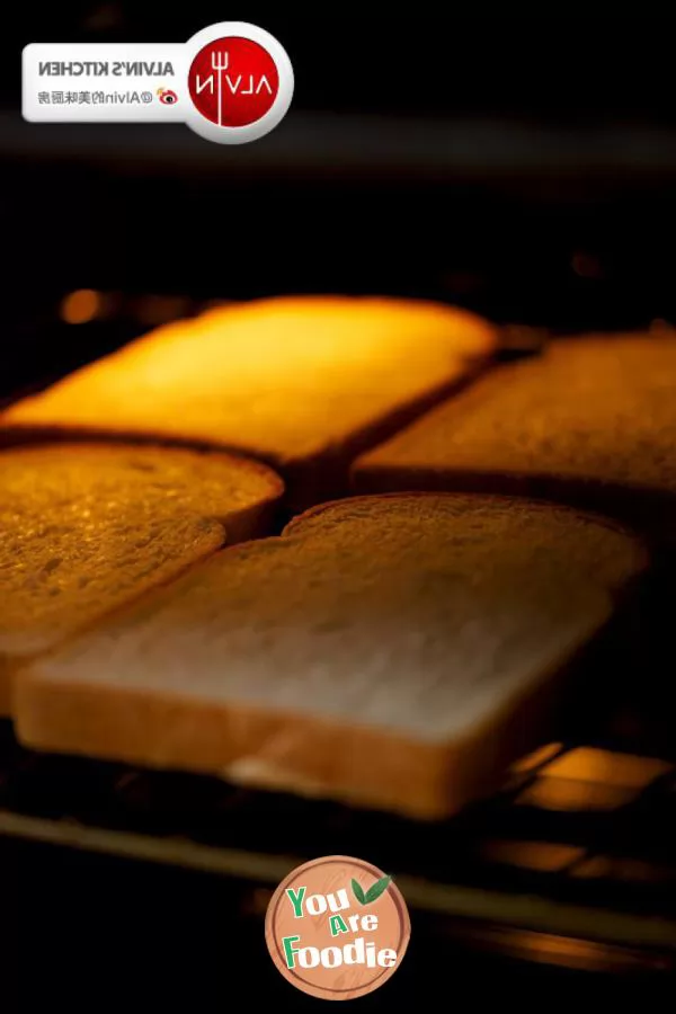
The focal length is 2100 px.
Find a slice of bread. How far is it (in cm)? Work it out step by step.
Position in the image: (346, 651)
Opposite edges: (21, 723), (643, 566)
Apparent size = √((643 − 21)² + (723 − 566)²) = 642 px
Physical size ≈ 13.5 cm
Depth = focal length × physical size ÷ apparent size = 2100 × 13.5 ÷ 642 = 44.2 cm
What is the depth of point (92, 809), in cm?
45.4
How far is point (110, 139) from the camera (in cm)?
50.0
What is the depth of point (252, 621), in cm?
46.3
